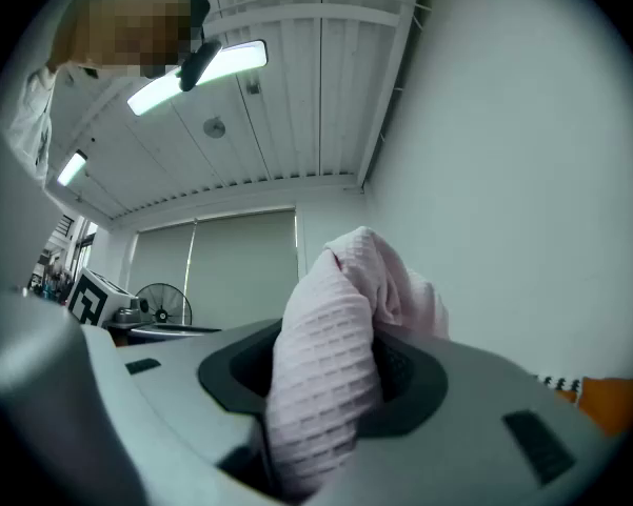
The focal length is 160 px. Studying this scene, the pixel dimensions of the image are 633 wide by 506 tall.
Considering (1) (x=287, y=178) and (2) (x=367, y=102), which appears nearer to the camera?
(2) (x=367, y=102)

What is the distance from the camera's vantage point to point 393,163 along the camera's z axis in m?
1.382

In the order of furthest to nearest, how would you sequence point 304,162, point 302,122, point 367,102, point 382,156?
point 304,162 > point 382,156 > point 302,122 > point 367,102

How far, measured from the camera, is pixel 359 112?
1.273 metres

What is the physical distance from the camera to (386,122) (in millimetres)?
1322

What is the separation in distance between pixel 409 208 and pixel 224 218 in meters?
2.533

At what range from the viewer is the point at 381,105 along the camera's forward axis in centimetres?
103.4

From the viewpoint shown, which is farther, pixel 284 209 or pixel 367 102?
pixel 284 209

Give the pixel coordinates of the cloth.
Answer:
[330, 366]

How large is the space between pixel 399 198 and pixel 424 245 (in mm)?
567

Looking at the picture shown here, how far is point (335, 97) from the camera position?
112.7 centimetres

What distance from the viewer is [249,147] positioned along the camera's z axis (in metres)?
1.620

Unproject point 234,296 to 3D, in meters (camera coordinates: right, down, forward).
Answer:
(-1.078, 0.576, 1.943)

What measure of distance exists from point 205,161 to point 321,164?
157.6 cm

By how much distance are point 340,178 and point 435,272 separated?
1.792 m

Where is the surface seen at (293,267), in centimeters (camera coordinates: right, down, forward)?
(-29.7, 19.0, 202.4)

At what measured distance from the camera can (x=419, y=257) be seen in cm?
118.1

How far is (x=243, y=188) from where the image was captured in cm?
216.9
